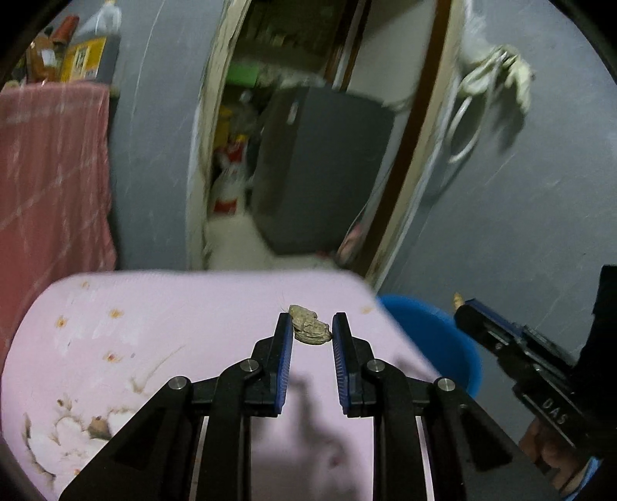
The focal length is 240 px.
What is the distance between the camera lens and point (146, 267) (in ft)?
1.91

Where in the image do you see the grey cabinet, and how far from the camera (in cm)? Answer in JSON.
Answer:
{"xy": [320, 166], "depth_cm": 99.7}

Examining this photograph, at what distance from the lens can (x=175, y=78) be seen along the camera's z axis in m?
0.34

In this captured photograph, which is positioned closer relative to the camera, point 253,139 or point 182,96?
point 182,96

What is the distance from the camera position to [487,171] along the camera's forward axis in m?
0.60

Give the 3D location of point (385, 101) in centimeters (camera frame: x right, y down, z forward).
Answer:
(42.3, -89.0, 106.1)

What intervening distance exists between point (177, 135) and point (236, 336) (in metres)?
0.49

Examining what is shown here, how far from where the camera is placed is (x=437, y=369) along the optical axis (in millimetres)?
422

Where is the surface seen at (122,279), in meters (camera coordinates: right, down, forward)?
(-0.215, 0.022, 0.209)

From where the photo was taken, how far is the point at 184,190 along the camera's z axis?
0.52 m

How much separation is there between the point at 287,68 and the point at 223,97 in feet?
1.98

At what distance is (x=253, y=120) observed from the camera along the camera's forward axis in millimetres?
1304

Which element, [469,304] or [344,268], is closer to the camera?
[469,304]

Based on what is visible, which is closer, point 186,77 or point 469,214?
point 186,77

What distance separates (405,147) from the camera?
0.78 m

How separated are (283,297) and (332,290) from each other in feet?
0.22

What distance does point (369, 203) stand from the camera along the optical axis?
1.21 meters

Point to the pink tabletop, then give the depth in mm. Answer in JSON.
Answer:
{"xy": [174, 332], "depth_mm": 188}

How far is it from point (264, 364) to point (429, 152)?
2.871ft
